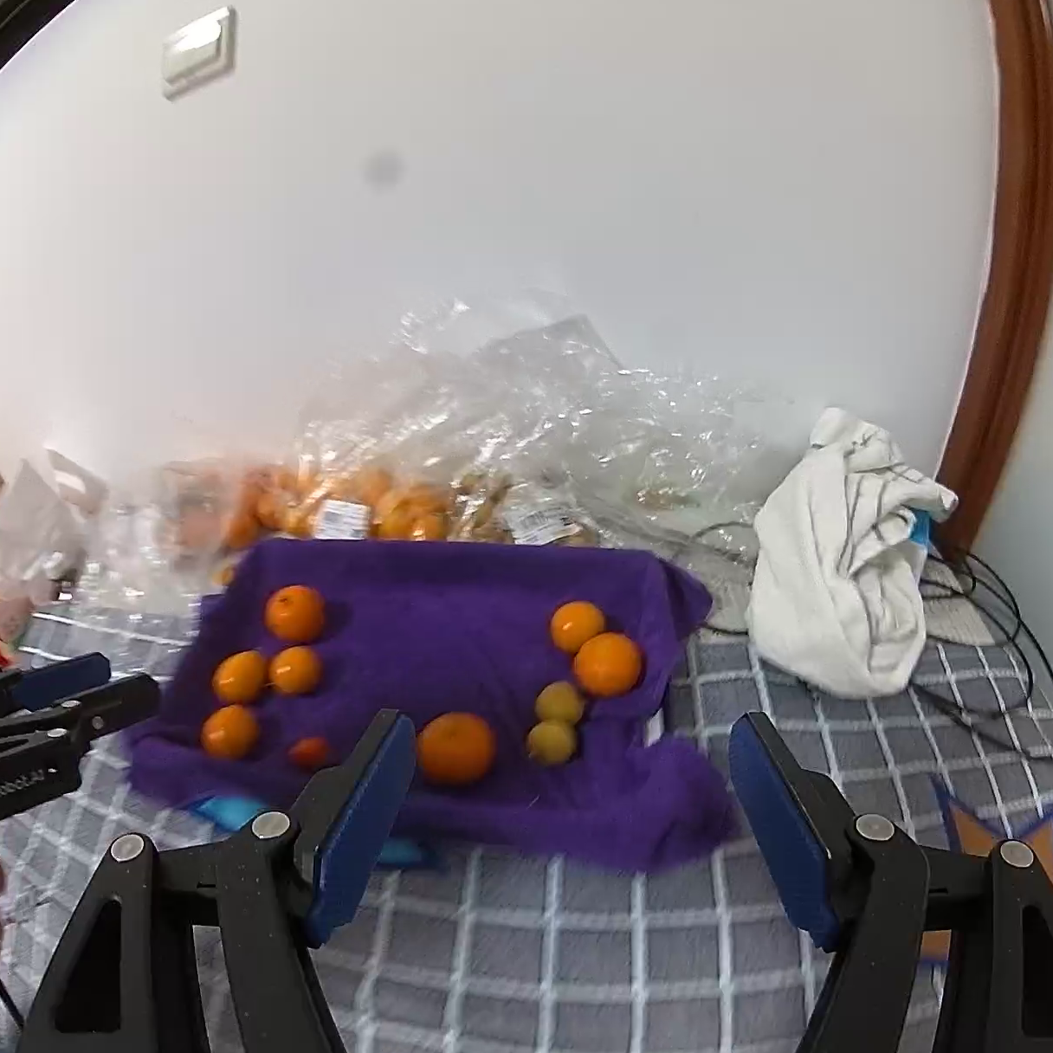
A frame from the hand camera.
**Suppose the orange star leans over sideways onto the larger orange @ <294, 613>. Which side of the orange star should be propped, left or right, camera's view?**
left

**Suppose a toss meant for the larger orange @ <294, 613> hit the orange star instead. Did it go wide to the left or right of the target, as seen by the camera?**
right

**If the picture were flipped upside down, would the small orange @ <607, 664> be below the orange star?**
yes

